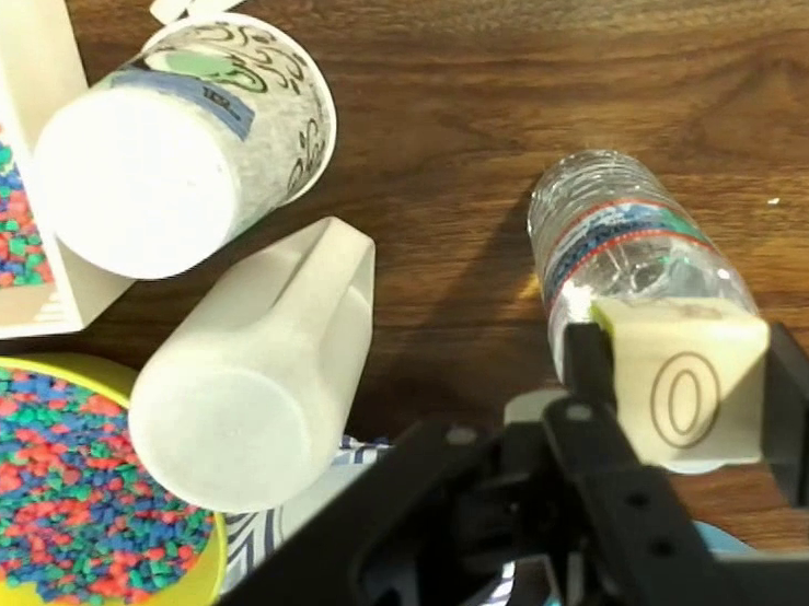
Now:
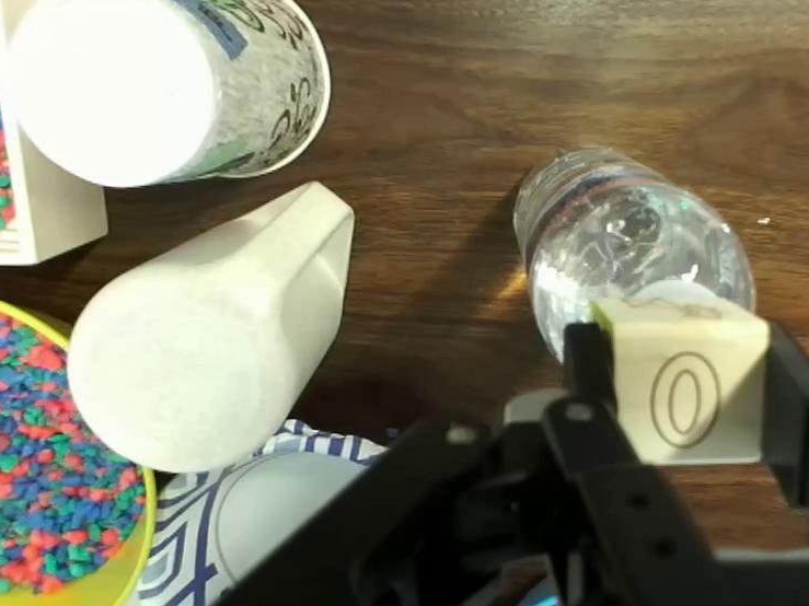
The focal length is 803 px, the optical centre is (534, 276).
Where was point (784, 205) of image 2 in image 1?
[793, 183]
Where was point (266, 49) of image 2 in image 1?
[272, 110]
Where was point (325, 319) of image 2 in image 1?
[358, 345]
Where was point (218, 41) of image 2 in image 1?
[228, 126]
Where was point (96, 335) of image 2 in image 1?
[151, 404]
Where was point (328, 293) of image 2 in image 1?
[359, 320]
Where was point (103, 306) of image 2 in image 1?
[154, 378]
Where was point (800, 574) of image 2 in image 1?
on the gripper
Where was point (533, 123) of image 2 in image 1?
[538, 129]
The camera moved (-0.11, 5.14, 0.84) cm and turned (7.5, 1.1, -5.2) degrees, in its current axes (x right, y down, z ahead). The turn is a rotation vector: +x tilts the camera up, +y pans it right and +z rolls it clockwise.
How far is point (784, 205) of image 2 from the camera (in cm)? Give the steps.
Same point in image 1: (793, 183)
Lens distortion: small
Without the rotation = (793, 183) rotated by (-7.5, -1.1, 5.2) degrees = (777, 311)
Parallax in y = 311 - 205 = 106 px
Pixels from centre = 311 - 276 = 35 px
Depth = (focal length * move down - pixels from centre * move ahead) / parallax = (803 * 5.14 - 35 * 0.84) / 106 = (4127.42 - 29.4) / 106 = 4098.02 / 106 = 38.7 cm
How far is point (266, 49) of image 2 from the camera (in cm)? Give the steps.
Same point in image 1: (272, 110)
Lens distortion: small
Without the rotation = (272, 110) rotated by (-7.5, -1.1, 5.2) degrees = (272, 193)
Parallax in y = 193 - 49 = 144 px
Pixels from centre = 193 - 276 = -83 px
Depth = (focal length * move down - pixels from centre * move ahead) / parallax = (803 * 5.14 - (-83) * 0.84) / 144 = (4127.42 - (-69.72)) / 144 = 4197.14 / 144 = 29.1 cm
